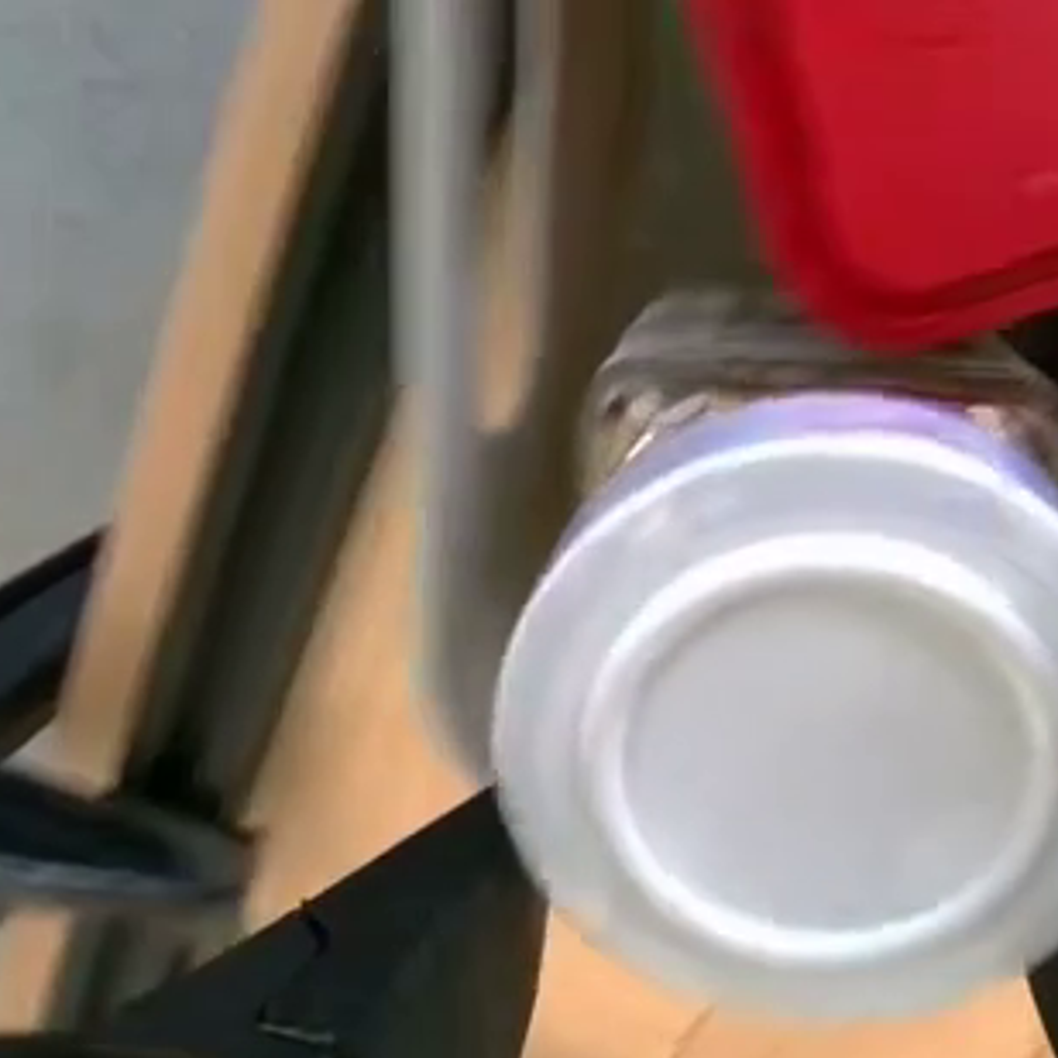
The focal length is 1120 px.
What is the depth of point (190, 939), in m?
0.206
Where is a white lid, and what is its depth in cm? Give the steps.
Location: (836, 692)
Opposite edges: (677, 985), (1002, 443)
Span in pixels = √((1002 − 677)² + (985 − 443)²) = 632 px
Real span ≈ 4.2 cm
Distance from the camera = focal length × real span ÷ span in pixels = 1120 × 4.2 ÷ 632 = 7.4 cm
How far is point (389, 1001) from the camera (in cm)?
6.4
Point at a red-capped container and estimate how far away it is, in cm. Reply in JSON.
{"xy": [1011, 152], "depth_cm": 8.0}
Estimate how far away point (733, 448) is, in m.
0.068
